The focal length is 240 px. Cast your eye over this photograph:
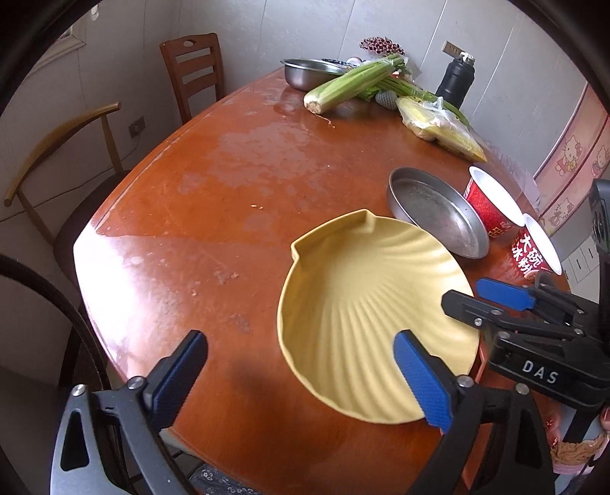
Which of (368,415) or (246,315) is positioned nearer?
(368,415)

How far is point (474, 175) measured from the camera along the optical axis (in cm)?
24.2

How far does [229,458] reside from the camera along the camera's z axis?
0.09 m

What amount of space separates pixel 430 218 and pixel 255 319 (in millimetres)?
211

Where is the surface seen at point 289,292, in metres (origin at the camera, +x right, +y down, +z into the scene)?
(-0.007, 0.015, 0.130)

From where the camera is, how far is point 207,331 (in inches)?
5.21

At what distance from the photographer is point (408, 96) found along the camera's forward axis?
0.42 m

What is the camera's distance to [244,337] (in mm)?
135

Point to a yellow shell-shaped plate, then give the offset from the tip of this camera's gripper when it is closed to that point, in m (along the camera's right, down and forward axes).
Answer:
(366, 305), offset (0.044, -0.008, 0.023)

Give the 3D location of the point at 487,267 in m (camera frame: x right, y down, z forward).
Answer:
(0.217, 0.001, 0.212)

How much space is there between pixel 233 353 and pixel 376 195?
20.5 cm

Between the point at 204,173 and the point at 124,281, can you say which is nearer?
the point at 124,281

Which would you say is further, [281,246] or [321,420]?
[281,246]

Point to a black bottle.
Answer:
(456, 82)

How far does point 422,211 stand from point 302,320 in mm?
190

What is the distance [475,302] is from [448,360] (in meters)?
0.04

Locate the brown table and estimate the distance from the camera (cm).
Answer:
(214,198), 19.1 cm

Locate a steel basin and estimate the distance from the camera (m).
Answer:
(309, 72), 0.356 m

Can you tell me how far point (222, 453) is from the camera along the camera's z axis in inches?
3.70

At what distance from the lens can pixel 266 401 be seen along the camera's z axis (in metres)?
0.12

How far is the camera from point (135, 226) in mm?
162
